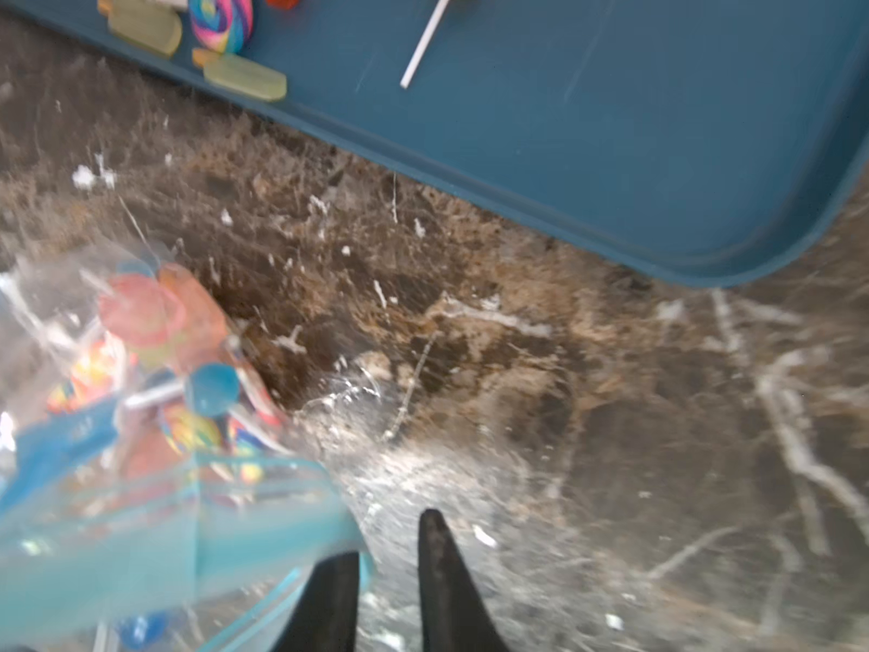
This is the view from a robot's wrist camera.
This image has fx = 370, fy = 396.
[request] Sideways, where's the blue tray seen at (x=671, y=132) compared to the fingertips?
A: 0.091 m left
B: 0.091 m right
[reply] B: 0.091 m right
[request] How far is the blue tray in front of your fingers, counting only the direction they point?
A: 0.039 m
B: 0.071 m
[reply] B: 0.071 m
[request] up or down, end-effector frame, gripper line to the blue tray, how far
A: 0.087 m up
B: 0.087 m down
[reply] A: 0.087 m up
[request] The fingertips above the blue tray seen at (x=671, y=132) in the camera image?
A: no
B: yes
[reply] A: no
